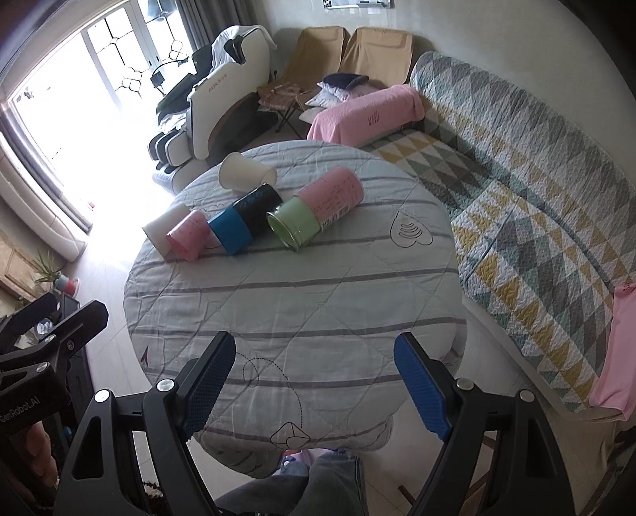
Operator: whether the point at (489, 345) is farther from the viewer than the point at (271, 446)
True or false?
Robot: true
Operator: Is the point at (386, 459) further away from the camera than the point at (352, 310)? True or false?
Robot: true
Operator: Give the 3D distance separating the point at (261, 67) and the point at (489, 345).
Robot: approximately 95.3 inches
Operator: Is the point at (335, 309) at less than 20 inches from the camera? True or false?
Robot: true
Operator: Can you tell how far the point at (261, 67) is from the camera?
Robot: approximately 57.0 inches
